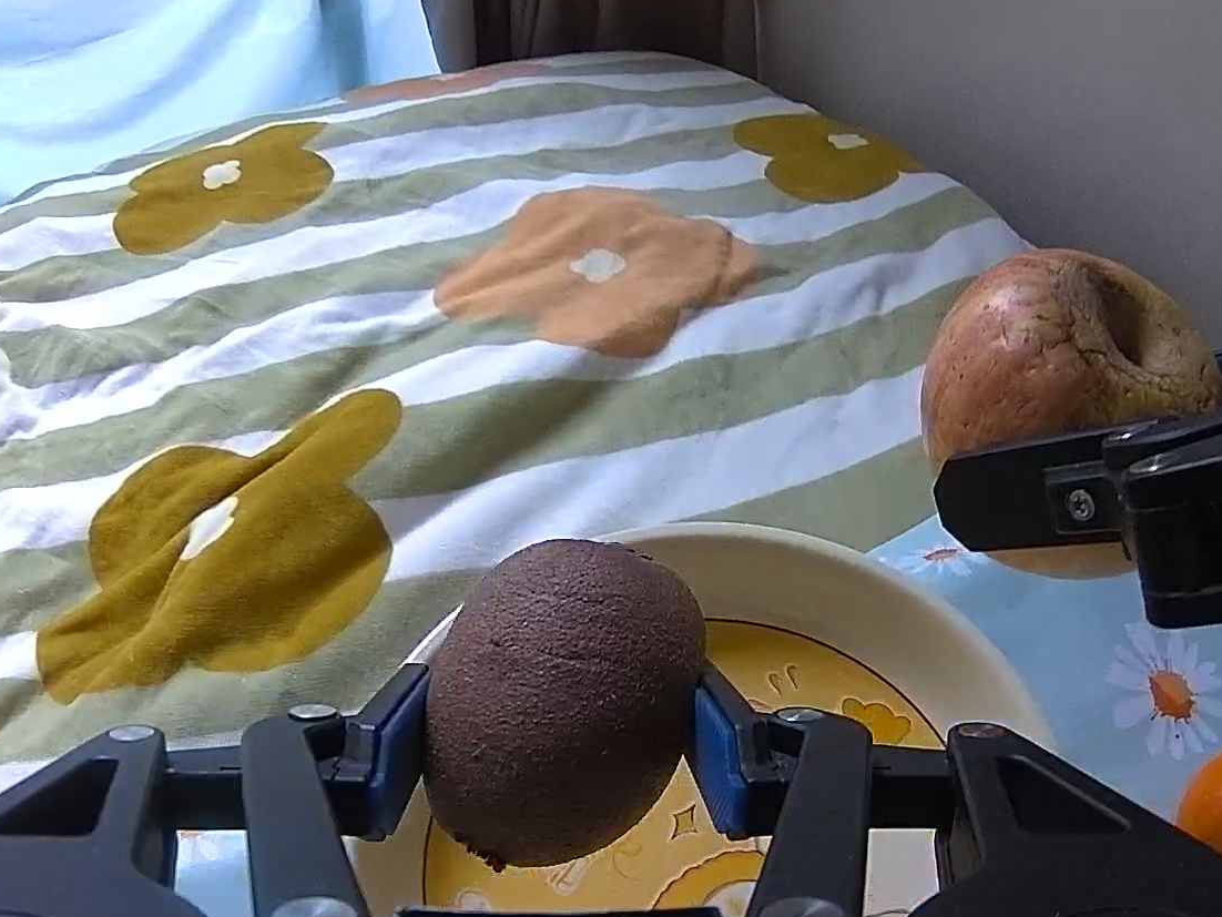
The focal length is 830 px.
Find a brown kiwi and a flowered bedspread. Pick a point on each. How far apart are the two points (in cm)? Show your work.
Brown kiwi: at (568, 663), depth ~ 12.7 cm
Flowered bedspread: at (173, 438), depth ~ 61.3 cm
Difference in the image plane ~ 31.7 cm
Depth difference = 61.3 - 12.7 = 48.6 cm
Total distance = sqrt(difference in the image plane**2 + depth difference**2) = sqrt(31.7**2 + 48.6**2) = 58.0 cm
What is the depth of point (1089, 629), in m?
0.27
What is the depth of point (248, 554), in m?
0.50
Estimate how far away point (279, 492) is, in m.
0.53
